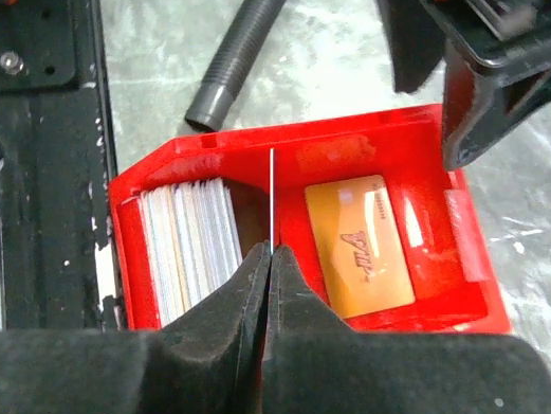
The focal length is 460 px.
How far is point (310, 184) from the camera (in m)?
0.295
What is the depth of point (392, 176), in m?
0.299
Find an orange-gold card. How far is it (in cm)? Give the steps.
Position in the image: (348, 204)
Opposite edges: (343, 181), (375, 312)
Span in the image = sqrt((375 - 343)^2 + (312 - 181)^2) = 135 px
Real span ≈ 8.5 cm
Distance from the camera = focal length * real span / span in the image = 460 * 8.5 / 135 = 29.0 cm
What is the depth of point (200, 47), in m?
0.315
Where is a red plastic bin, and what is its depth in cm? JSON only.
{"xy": [385, 142], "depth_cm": 25.0}
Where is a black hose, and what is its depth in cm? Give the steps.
Position in the image: (226, 73)
Opposite edges: (232, 23), (263, 41)
Span in the image = sqrt((263 - 232)^2 + (41 - 23)^2) = 36 px
Real span ≈ 2.3 cm
Distance from the camera = focal length * real span / span in the image = 460 * 2.3 / 36 = 29.4 cm
